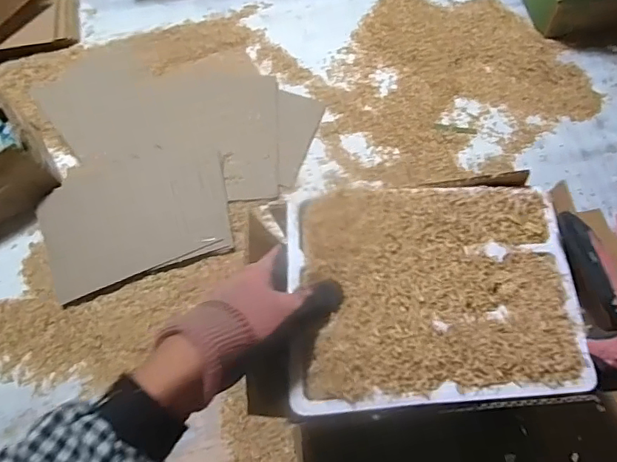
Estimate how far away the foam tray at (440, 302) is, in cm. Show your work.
Endpoints: (287, 286), (575, 286)
Actual span ~ 23.6 cm
Span in the image = 575 - 287 = 288 px
Focal length ~ 510 px
Depth = focal length * actual span / span in the image = 510 * 23.6 / 288 = 41.8 cm
